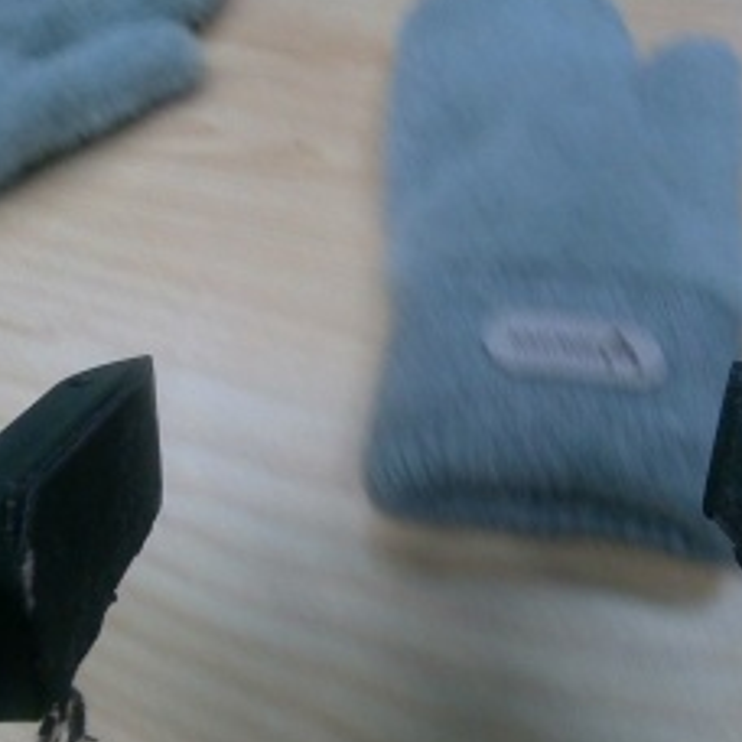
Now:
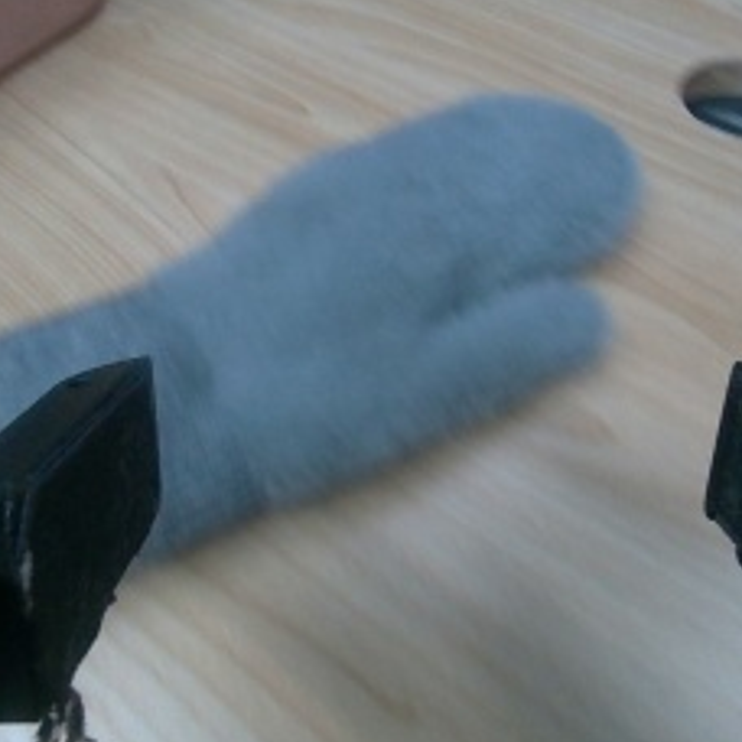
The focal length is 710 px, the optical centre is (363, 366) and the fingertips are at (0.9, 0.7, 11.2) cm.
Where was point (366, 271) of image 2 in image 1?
out of view
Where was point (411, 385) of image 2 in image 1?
[14, 95]
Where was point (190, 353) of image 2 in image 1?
out of view
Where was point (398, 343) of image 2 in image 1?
out of view
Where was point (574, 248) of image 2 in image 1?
[160, 4]
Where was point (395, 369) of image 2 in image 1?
[0, 86]
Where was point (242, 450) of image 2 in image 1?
out of view
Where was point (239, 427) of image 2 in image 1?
out of view
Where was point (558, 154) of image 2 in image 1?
out of view
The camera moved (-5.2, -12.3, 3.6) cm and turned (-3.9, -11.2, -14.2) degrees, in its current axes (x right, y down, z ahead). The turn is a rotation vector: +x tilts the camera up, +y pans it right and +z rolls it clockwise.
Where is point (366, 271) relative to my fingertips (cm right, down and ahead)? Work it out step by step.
Same point in image 1: out of view, so can't triangulate
Estimated depth: about 19.9 cm
Right of the camera = (x - centre x) * depth / focal length = (366 - 363) * 19.9 / 710 = 0.1 cm
Down from the camera = (y - centre y) * depth / focal length = (271 - 366) * 19.9 / 710 = -2.7 cm
From the fingertips = (right, down, depth) - fingertips = (0.1, -2.7, 19.9) - (0.9, 0.7, 11.2) = (-0.8, -3.4, 8.7) cm
Would the fingertips close on that exact spot? no
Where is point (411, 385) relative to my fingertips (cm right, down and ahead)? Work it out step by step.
Same point in image 1: (14, 95)
Lens distortion: small
With the camera's turn undone = (14, 95) rotated by (3.9, 11.2, 14.2) degrees = (242, -1)
Disparity in y = -1 - 385 = -386 px
Pixels from centre = -1 - 366 = -367 px
Depth = (focal length * move down - pixels from centre * move ahead) / disparity = (710 * (-12.3) - (-367) * 3.6) / (-386) = (-8733 - (-1321.2)) / (-386) = -7411.8 / (-386) = 19.2 cm
Right of the camera = (x - centre x) * depth / focal length = (411 - 363) * 19.2 / 710 = 1.3 cm
Down from the camera = (y - centre y) * depth / focal length = (385 - 366) * 19.2 / 710 = 0.5 cm
From the fingertips = (right, down, depth) - fingertips = (1.3, 0.5, 19.2) - (0.9, 0.7, 11.2) = (0.4, -0.2, 8.0) cm
Would the fingertips close on that exact spot? no
